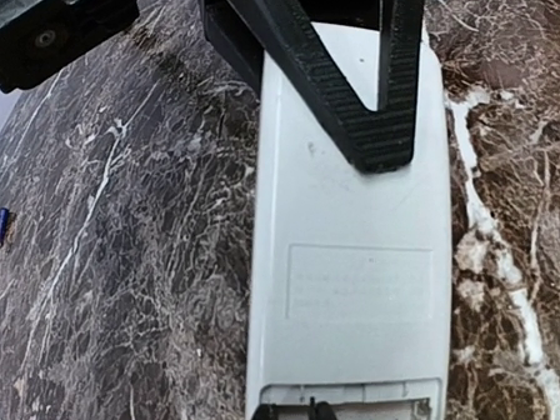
Tell me how far into the scene the spot at pixel (65,140) sits, measured from the camera. [millimeters] Say it as you would aloud. Three hundred fifty-eight millimetres
Tell me how far into the scene the spot at pixel (34,81) sits, measured from the camera. [millimeters] Say it as you would aloud. One hundred twenty-one millimetres
Tell me how far into the scene the spot at pixel (375,75) sits, measured from the camera. [millimeters] Say it as you would aloud. One hundred thirteen millimetres
Tell me how far into the scene the spot at pixel (488,40) sits, measured from the camera. [millimeters] Say it as you would aloud. One hundred sixty-five millimetres
Tell me how far into the scene the spot at pixel (344,368) sits, measured from the camera. [millimeters] Say it as you would aloud. Ninety-nine millimetres
Tell me how far into the scene the spot at pixel (551,186) sits, measured from the camera. [millimeters] Say it as you would aloud. One hundred twenty-six millimetres
Depth of the spot at pixel (376,144) from the viewer (millimeters)? Say it as you would aloud. One hundred four millimetres
